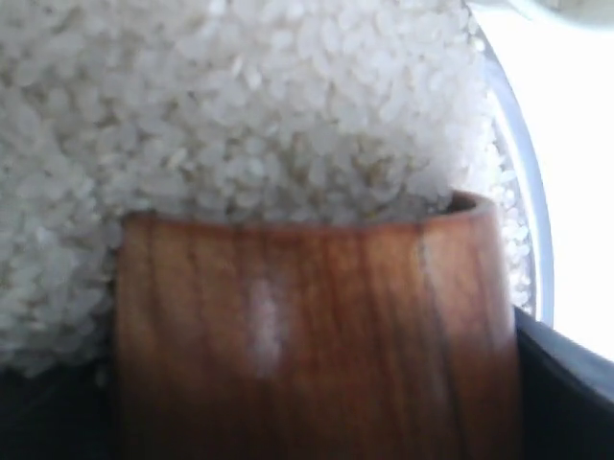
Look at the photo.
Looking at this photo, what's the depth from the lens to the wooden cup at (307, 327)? about 0.07 m
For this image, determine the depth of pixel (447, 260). about 0.07 m
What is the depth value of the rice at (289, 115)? about 0.08 m
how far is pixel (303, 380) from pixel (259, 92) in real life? about 0.05 m
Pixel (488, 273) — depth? about 0.08 m
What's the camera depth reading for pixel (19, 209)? about 0.07 m
